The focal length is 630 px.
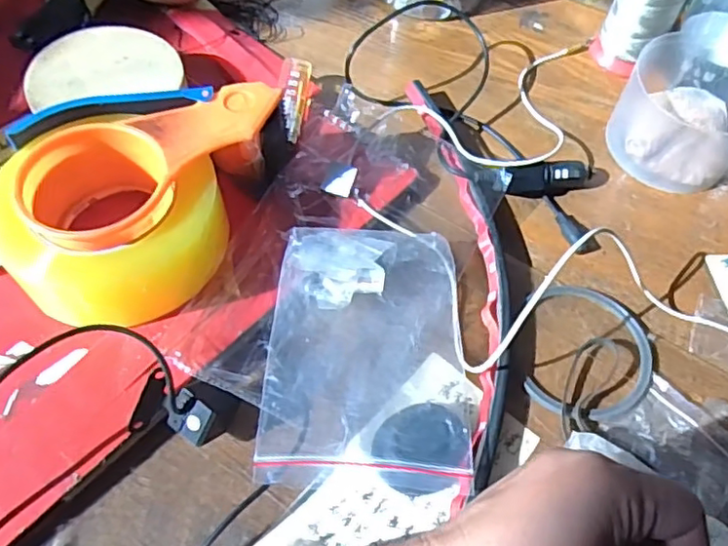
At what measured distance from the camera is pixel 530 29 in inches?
20.94

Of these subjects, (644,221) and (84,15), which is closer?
(644,221)

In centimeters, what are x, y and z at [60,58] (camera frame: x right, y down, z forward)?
(-19.8, -14.0, 41.7)

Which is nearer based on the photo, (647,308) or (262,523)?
(262,523)

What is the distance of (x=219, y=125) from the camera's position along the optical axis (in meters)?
0.359

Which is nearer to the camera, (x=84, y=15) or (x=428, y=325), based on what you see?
(x=428, y=325)

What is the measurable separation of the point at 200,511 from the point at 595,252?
0.950ft

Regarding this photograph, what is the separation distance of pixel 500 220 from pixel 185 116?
0.213 meters

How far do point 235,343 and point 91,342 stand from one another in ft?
0.254

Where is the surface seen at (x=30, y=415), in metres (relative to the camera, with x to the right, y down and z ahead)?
(-0.171, 0.073, 0.327)

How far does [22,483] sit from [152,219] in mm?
143

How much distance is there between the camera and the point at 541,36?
52.8cm

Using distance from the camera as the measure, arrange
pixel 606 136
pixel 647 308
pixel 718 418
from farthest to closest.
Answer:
pixel 606 136 > pixel 647 308 > pixel 718 418

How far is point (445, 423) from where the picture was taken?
325 millimetres

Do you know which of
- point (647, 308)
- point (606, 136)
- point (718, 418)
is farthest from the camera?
point (606, 136)

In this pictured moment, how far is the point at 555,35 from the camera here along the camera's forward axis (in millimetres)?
528

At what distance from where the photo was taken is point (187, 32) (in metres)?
0.486

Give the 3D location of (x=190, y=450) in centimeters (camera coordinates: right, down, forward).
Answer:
(-9.2, 9.4, 33.5)

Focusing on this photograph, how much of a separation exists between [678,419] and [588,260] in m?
0.115

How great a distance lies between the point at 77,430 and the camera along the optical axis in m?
0.324

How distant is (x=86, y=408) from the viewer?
0.330 metres

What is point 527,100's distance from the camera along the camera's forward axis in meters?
0.488

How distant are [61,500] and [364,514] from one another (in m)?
0.147
